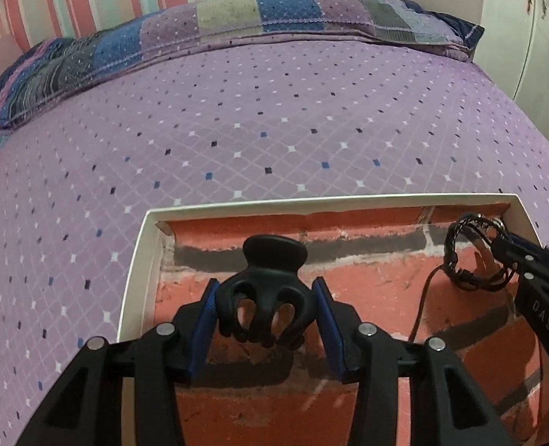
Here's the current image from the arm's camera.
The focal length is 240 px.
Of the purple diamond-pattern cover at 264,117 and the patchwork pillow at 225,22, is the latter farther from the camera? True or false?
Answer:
true
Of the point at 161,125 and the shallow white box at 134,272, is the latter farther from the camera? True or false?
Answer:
false
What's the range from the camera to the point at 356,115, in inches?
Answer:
It's 10.5 inches away.
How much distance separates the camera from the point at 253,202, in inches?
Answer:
6.0 inches or so.
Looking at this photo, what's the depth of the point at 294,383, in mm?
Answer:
That's 119 millimeters.
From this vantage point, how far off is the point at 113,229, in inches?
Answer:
Looks like 7.2 inches.
